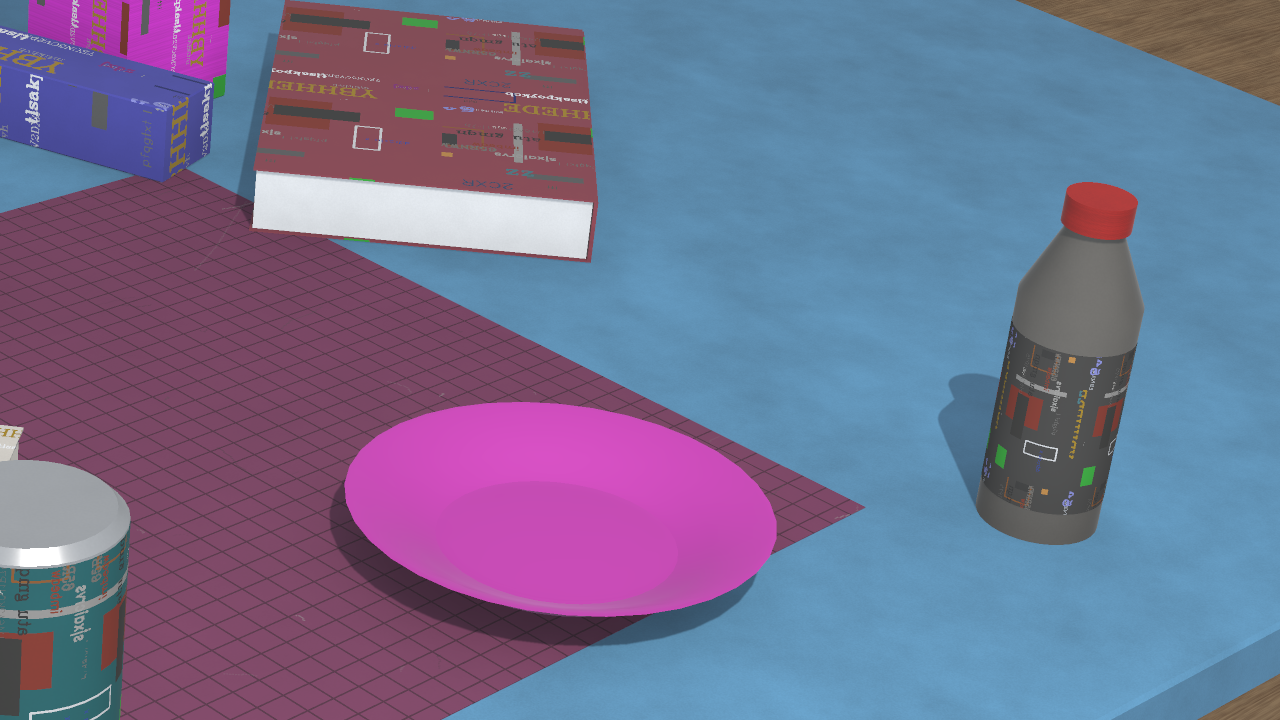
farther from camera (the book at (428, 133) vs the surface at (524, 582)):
The book at (428, 133).
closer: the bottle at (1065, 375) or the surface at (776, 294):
The bottle at (1065, 375).
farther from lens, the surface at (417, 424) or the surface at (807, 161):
The surface at (807, 161).
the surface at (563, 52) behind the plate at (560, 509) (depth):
0.41 meters.
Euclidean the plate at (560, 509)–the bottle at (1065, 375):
0.22 meters.
